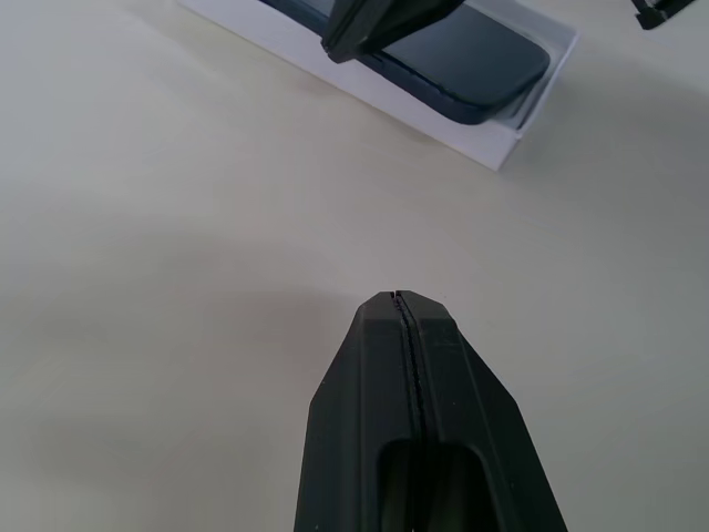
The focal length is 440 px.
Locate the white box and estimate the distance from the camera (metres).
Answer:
[449, 132], 0.183 metres

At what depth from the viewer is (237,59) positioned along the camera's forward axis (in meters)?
0.196

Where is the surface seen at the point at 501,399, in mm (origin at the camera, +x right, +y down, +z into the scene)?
(22, 20, 65)

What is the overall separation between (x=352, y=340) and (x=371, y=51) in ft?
0.363

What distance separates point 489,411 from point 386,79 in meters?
0.154

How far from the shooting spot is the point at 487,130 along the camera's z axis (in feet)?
0.574

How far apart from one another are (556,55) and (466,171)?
3.00 inches

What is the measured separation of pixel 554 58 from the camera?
200mm

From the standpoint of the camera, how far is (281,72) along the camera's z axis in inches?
7.69

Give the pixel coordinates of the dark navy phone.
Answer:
(471, 65)

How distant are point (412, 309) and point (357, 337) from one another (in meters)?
0.013

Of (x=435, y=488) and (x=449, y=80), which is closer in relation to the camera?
(x=435, y=488)

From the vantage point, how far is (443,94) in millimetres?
160

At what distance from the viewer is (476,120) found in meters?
0.163

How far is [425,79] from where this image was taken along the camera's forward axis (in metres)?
0.161

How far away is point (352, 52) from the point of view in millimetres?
145

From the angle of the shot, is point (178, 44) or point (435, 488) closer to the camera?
point (435, 488)

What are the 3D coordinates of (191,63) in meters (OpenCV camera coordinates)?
(-0.072, -0.091, 0.191)

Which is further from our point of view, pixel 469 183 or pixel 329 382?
pixel 469 183
